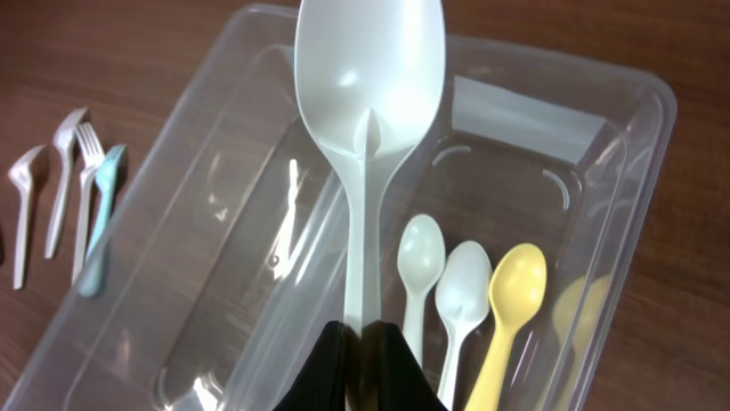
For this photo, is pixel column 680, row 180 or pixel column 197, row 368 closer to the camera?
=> Looking at pixel column 680, row 180 and pixel column 197, row 368, what sits nearer the lens is pixel column 680, row 180.
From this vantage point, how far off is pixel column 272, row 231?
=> The camera sees pixel column 272, row 231 at a depth of 31.1 centimeters.
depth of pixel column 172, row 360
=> The camera depth at pixel column 172, row 360 is 30.0 centimeters.
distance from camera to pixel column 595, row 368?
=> The z-distance from the camera to pixel column 595, row 368 is 22.3 centimeters.
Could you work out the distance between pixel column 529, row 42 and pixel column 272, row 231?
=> A string stretched from pixel column 529, row 42 to pixel column 272, row 231 would measure 26.3 centimeters.
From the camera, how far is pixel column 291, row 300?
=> From the viewpoint of this photo, pixel column 291, row 300 is 28.8 centimeters away.
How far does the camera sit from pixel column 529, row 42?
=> Looking through the camera, pixel column 529, row 42 is about 30.0 centimeters away.
